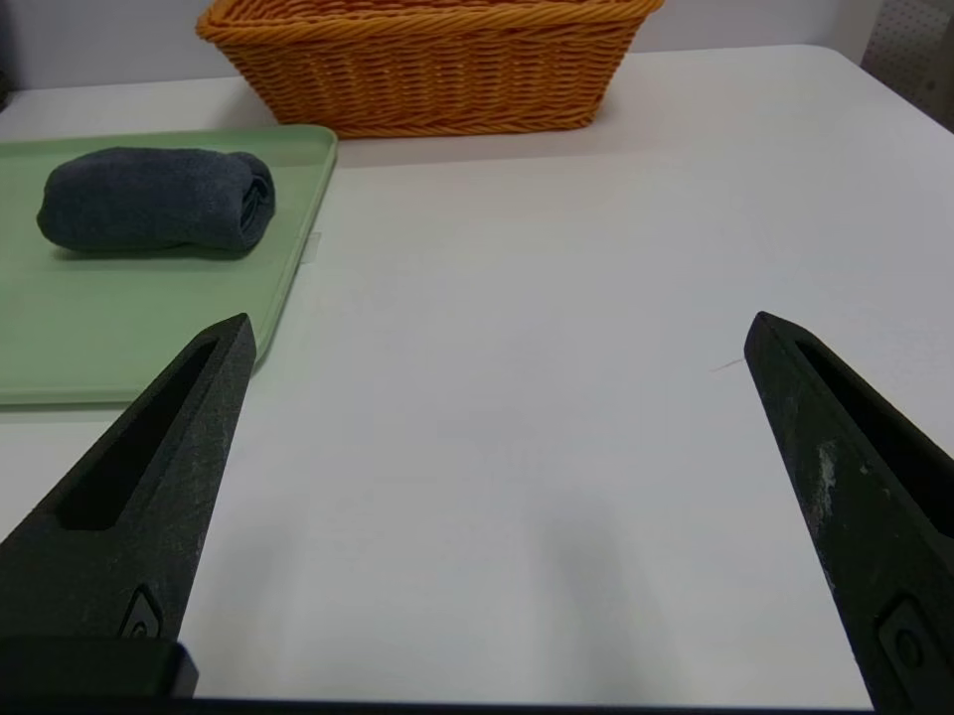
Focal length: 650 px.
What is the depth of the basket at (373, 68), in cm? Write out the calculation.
Real span ≈ 24.7 cm
Edges: (237, 68), (616, 68)
Apparent span = 616 − 237 = 379 px
Depth = focal length × real span / apparent span = 650 × 24.7 / 379 = 42.4 cm
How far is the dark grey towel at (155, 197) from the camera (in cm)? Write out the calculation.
Real span ≈ 5.1 cm
Edges: (155, 248), (156, 149)
Apparent span = √((156 − 155)² + (248 − 149)²) = 99 px
Depth = focal length × real span / apparent span = 650 × 5.1 / 99 = 33.5 cm
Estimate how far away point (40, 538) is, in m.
0.071
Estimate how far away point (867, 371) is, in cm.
26.0
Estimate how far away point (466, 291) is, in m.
0.318
